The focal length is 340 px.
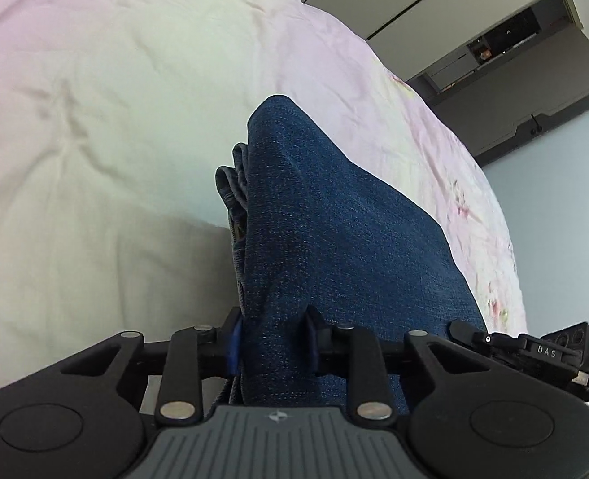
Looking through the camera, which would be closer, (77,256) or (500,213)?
(77,256)

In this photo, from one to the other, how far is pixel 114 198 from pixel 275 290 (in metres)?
0.141

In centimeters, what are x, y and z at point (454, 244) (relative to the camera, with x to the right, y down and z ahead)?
(32.8, 1.1, 63.1)

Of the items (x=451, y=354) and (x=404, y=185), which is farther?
(x=404, y=185)

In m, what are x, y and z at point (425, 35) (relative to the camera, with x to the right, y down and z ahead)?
(0.775, -1.163, 1.563)

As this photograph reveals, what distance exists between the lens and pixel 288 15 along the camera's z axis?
1.525 ft

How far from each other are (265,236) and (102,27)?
257 mm

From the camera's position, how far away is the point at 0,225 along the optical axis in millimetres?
138

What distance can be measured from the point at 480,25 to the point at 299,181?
2.070 metres

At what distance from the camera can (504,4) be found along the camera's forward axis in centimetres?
126.6

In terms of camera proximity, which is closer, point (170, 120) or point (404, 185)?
point (170, 120)

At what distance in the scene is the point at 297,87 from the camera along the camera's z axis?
1.355ft

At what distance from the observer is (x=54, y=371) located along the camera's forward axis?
61mm

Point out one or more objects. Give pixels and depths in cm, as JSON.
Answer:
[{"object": "dark blue jeans", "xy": [333, 239], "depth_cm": 16.1}, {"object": "pink bedspread", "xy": [50, 122], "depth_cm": 17.5}]

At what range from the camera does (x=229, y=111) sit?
307mm

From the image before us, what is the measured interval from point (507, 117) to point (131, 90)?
9.244ft

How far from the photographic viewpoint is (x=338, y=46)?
591 mm

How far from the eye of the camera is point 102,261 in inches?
7.22
